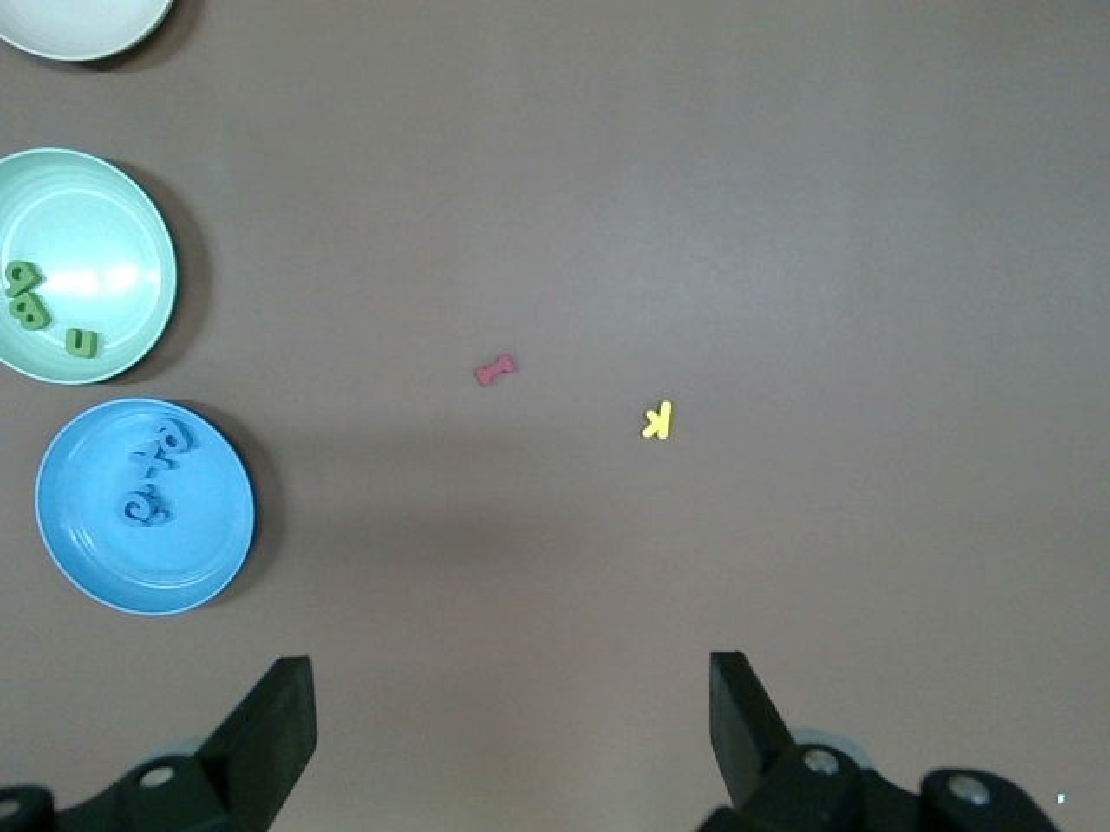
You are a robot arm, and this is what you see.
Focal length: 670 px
The picture puts the blue plate at (144, 501) at a depth of 602 mm.
The physical width of the blue plate at (144, 501) comes out to 197 mm.
